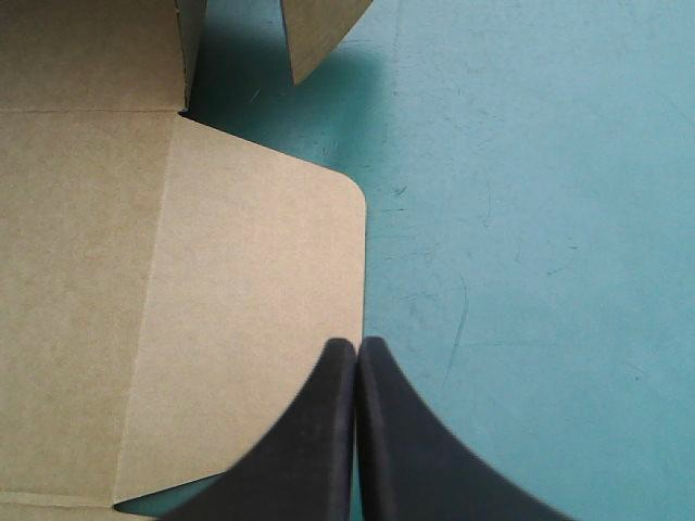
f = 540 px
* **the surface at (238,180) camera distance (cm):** 28
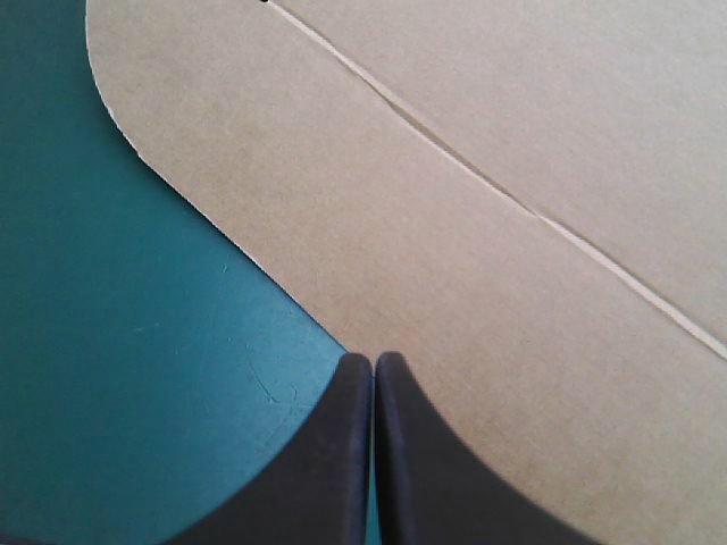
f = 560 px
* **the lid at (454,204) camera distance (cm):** 28
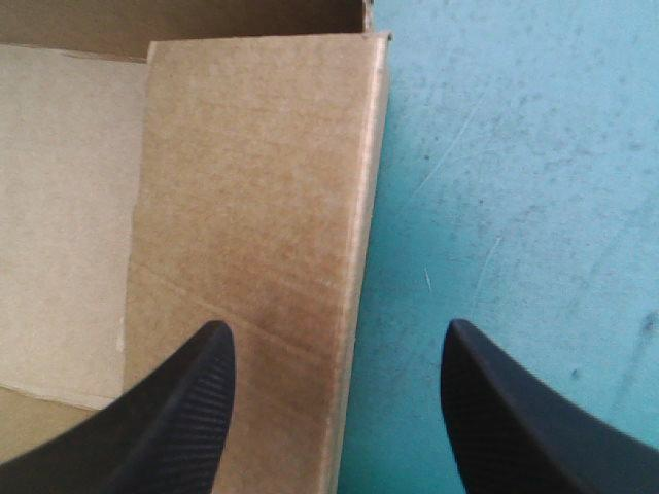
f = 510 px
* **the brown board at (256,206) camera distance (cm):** 15
